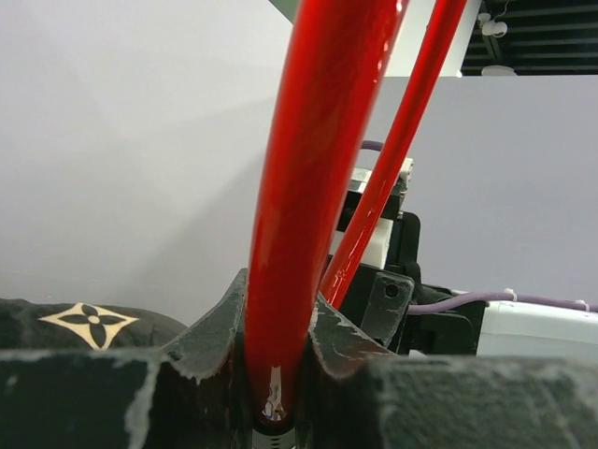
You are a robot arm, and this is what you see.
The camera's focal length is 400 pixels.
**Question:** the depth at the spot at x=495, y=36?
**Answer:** Approx. 2322 millimeters.

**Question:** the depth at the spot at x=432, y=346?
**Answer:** Approx. 329 millimeters.

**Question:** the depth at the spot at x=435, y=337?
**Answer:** Approx. 329 millimeters.

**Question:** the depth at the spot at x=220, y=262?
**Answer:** Approx. 993 millimeters.

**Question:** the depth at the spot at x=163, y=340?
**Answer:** Approx. 654 millimeters.

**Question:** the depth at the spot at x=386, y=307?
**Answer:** Approx. 241 millimeters.

